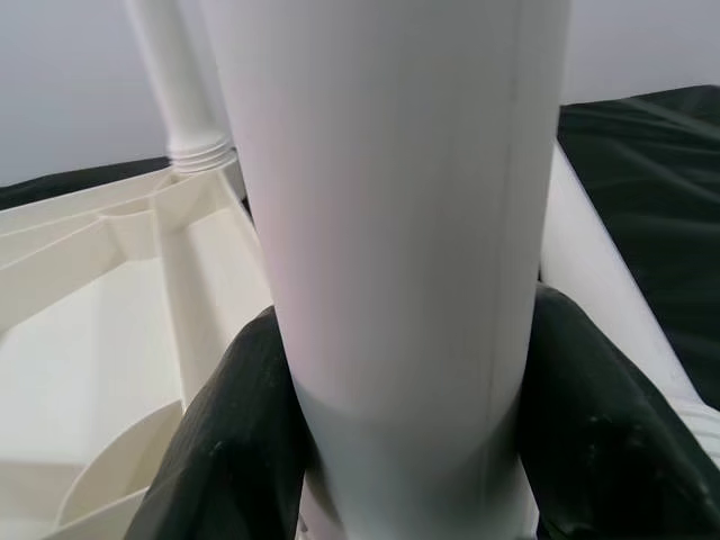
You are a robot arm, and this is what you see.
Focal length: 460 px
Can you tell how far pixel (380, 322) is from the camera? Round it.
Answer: around 5 centimetres
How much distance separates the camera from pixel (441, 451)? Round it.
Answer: around 6 centimetres
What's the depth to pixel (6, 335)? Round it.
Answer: around 25 centimetres
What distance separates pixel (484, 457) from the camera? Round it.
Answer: around 6 centimetres
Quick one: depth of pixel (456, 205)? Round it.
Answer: around 5 centimetres
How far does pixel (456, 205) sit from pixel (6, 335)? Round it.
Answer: around 29 centimetres
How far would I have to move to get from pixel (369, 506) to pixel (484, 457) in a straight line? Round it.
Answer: around 2 centimetres
